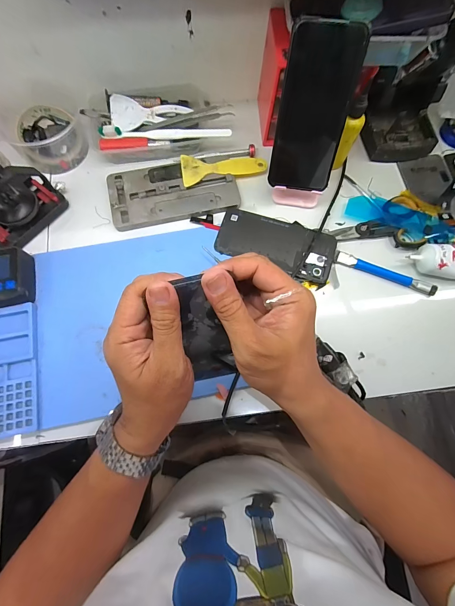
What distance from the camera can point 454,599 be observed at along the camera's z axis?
242mm

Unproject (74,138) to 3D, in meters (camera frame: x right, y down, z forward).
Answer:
(-0.227, -0.243, 0.439)

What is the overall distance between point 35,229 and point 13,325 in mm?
136

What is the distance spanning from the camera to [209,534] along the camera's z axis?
28.6 centimetres

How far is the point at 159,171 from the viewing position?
0.433 metres

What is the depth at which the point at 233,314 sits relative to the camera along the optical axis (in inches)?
8.54

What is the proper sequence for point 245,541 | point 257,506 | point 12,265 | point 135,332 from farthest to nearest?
point 12,265 → point 257,506 → point 245,541 → point 135,332

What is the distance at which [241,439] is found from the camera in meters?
0.480

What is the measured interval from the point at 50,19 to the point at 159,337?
0.438 m

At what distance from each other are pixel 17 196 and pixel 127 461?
352 mm

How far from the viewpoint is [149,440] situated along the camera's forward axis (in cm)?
23.9

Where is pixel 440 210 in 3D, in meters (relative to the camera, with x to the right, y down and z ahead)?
(0.309, -0.134, 0.437)

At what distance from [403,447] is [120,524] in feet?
0.913

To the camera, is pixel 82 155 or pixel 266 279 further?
pixel 82 155

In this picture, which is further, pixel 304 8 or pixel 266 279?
pixel 304 8

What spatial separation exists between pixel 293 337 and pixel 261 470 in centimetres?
26.4

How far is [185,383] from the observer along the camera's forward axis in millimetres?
228

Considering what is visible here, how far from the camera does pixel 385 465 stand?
10.33 inches

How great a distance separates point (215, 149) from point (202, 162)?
0.135ft

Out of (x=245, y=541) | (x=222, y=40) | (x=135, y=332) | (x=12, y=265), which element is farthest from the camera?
(x=222, y=40)

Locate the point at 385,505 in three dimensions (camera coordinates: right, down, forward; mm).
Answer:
(149, 192, 279)

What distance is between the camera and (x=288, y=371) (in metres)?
0.220

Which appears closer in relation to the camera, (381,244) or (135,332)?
(135,332)
